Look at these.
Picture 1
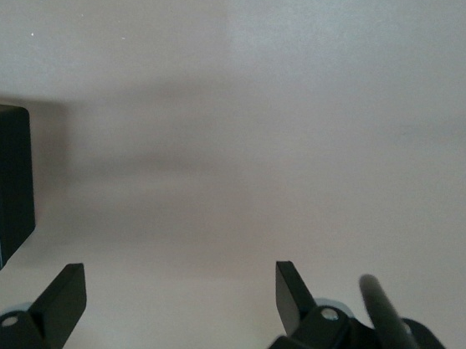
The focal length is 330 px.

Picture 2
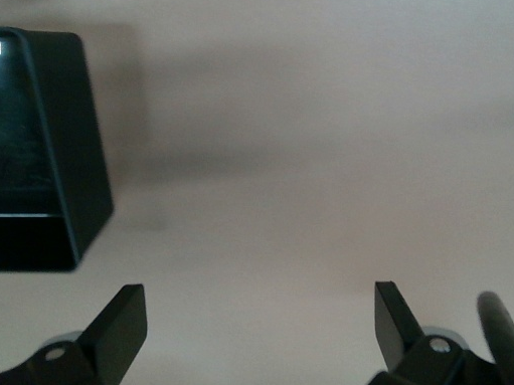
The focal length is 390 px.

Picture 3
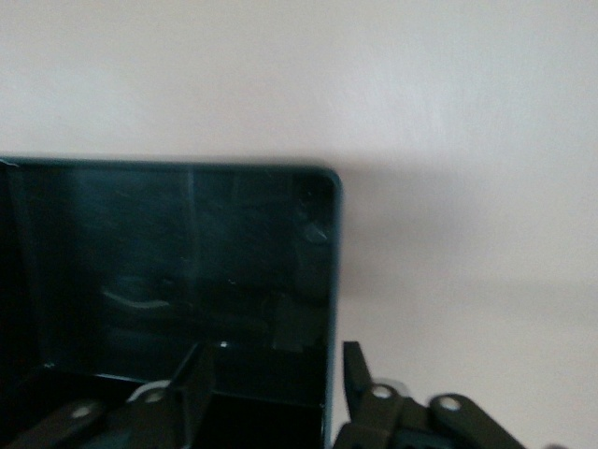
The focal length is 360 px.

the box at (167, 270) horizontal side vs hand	left
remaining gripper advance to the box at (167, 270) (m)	0.175
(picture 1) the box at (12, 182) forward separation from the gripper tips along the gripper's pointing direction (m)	0.319
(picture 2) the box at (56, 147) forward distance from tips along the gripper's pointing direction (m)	0.199
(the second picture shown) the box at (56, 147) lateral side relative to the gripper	left
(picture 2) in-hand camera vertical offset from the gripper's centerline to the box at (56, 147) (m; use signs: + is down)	-0.037
